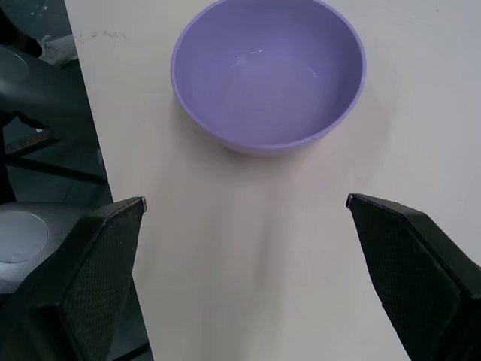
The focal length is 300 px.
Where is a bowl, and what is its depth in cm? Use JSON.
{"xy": [267, 73], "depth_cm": 26.5}
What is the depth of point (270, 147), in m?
0.186
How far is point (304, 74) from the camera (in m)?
0.262
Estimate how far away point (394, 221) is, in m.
0.078
